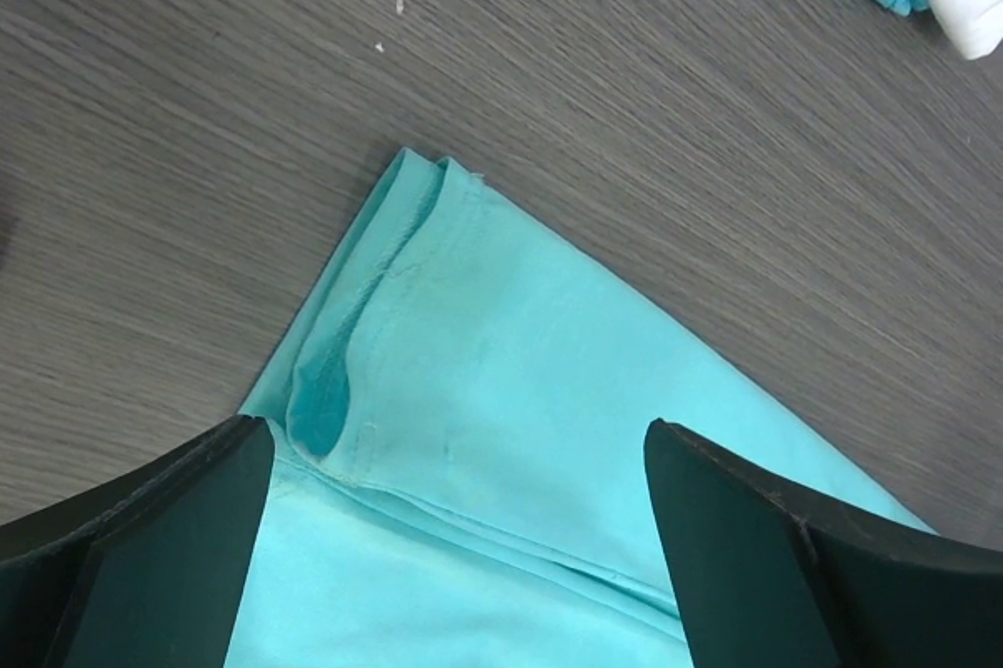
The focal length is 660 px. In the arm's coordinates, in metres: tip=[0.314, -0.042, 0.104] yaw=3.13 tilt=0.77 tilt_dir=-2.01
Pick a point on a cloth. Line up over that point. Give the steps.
Cloth: pixel (460, 582)
Going straight down, the gripper lands at: (364, 359)
Error right in the picture ≈ 0.037 m
Error up in the picture ≈ -0.095 m
Picture right, in the arm's axes = (cos(yaw), sin(yaw)) = (cos(3.13), sin(3.13)) = (-1.000, 0.012)
Picture up, in the arm's axes = (-sin(yaw), cos(yaw)) = (-0.012, -1.000)
Move = error right × picture right + error up × picture up = 0.037 × (-1.000, 0.012) + (-0.095) × (-0.012, -1.000) = (-0.036, 0.095) m
Target = tip + move = (0.314, -0.042) + (-0.036, 0.095) = (0.278, 0.053) m
Length of the move = √((-0.036)² + 0.095²) = 0.102 m
Lined up to begin with (within 0.02 m)? 0.102 ≥ 0.02, so no
